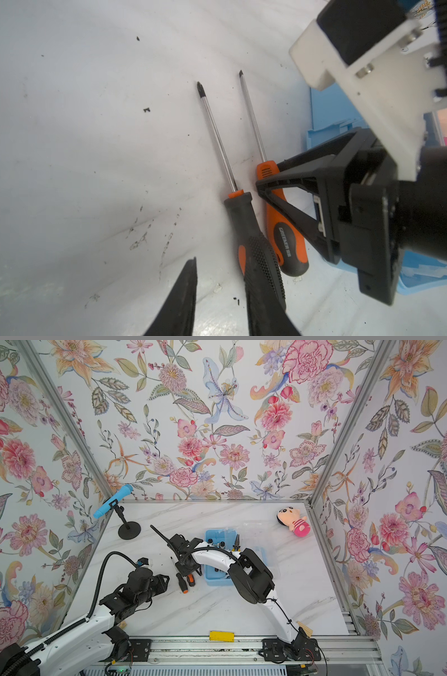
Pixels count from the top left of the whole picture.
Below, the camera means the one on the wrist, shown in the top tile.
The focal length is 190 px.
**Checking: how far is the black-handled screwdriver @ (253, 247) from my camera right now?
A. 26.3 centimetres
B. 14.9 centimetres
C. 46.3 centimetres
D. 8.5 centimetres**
B

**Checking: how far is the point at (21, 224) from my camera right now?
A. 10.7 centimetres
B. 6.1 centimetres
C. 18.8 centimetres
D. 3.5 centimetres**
A

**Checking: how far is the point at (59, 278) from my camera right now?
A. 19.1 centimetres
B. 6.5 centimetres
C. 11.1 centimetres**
C

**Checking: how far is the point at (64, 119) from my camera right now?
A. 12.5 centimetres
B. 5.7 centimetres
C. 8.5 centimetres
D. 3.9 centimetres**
A

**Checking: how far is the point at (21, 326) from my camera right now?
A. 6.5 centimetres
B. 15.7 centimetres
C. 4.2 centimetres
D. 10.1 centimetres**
D

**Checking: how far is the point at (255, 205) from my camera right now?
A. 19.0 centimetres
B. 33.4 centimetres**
A

